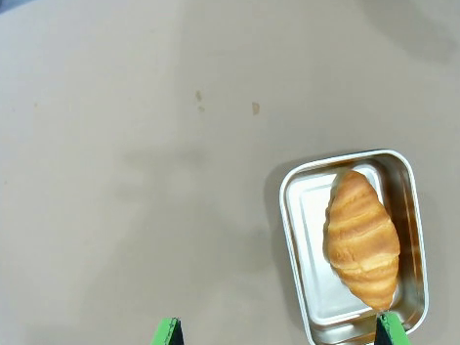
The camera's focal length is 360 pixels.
| the bread at (361, 237) real width (centimetres) | 7 |
| length estimate for the bread at (361, 237) (centimetres) | 12 |
| range to the bread at (361, 237) (centimetres) | 32 |
